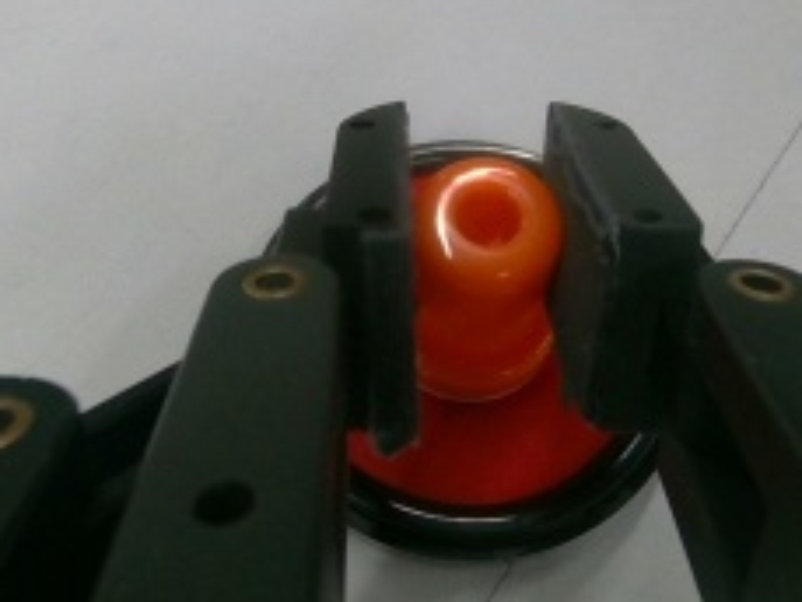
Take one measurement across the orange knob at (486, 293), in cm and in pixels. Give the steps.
Physical span ≈ 3.2 cm
Edges: (486, 159), (486, 397)
Apparent span = 397 - 159 = 238 px
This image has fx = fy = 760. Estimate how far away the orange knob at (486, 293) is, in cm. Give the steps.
Depth = focal length · physical span / apparent span = 760 · 3.2 / 238 = 10.2 cm
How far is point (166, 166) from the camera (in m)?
0.144
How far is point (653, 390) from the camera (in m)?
0.085
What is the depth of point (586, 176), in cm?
8.9
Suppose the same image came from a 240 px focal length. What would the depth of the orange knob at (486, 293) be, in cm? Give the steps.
Depth = focal length · physical span / apparent span = 240 · 3.2 / 238 = 3.2 cm
